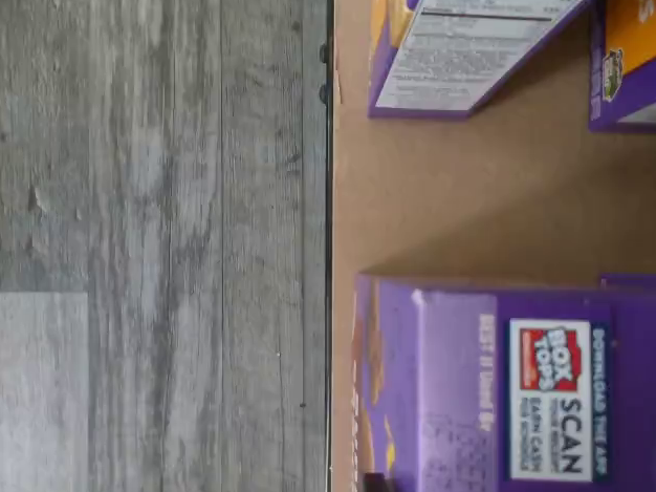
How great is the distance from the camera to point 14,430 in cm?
36.1

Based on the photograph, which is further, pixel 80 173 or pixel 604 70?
pixel 80 173

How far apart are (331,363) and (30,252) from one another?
0.618ft

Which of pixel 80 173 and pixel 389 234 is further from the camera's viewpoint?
pixel 80 173

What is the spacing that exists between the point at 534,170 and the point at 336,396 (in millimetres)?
143

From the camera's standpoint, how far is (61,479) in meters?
0.36

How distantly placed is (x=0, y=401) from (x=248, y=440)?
142 millimetres

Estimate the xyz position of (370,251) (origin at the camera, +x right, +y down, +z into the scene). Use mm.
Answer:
(20, 3, 302)

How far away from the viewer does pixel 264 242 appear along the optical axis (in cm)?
36.9

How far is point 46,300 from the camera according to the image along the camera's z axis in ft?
1.19

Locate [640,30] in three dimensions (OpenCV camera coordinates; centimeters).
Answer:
(12.5, -8.5, 25.3)

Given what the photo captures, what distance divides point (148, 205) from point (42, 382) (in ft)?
0.38

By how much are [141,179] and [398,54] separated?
20.6cm

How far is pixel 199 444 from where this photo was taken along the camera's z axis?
1.196 ft

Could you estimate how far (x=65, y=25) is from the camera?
0.37m

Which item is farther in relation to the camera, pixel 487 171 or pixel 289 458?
pixel 289 458

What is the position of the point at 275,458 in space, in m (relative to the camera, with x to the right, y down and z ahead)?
(-0.031, 0.123, 0.366)

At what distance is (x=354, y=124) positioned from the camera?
0.30m

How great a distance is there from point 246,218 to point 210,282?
0.04 m

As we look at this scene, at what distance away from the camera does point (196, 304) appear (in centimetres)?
36.7

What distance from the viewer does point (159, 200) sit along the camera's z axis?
367mm
